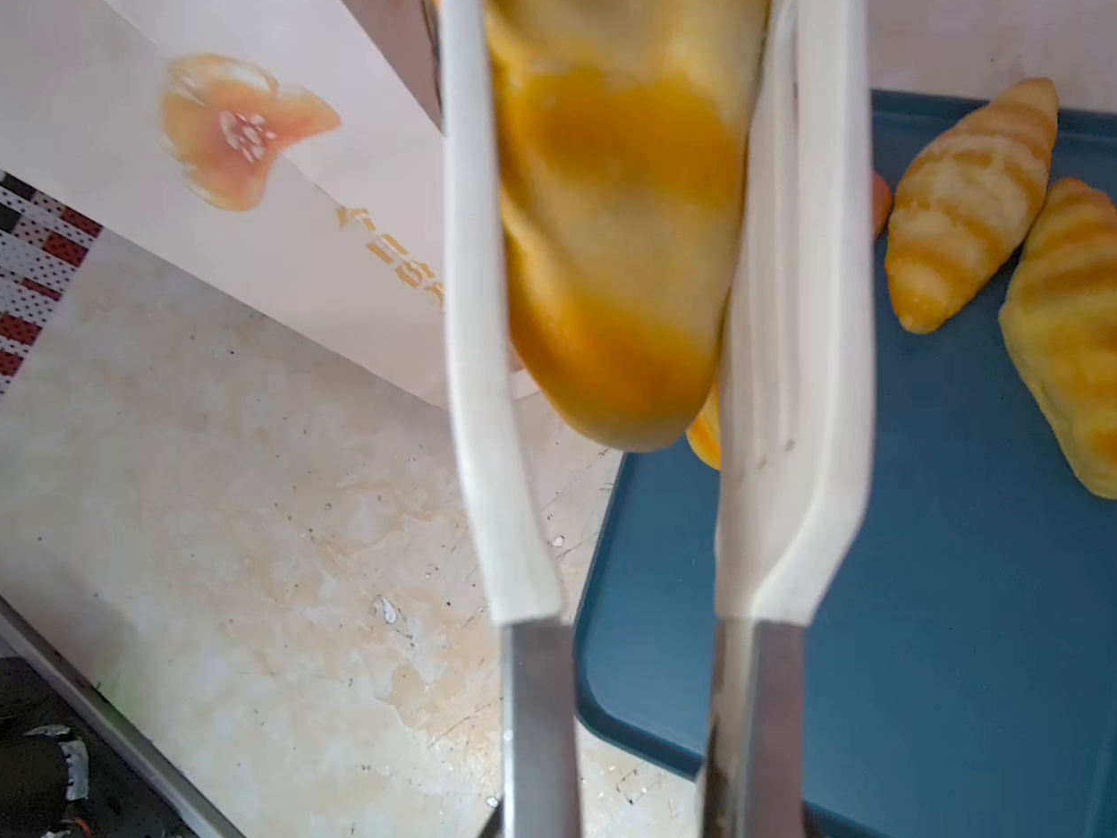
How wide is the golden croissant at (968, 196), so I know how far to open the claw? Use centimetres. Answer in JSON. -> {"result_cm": 6.5}
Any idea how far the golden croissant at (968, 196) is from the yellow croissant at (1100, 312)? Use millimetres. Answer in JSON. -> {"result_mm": 79}
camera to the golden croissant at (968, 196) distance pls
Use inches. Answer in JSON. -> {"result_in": 11.6}
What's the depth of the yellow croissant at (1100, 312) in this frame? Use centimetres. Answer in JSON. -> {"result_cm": 26.9}
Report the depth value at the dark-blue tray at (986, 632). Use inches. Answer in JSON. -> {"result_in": 11.6}
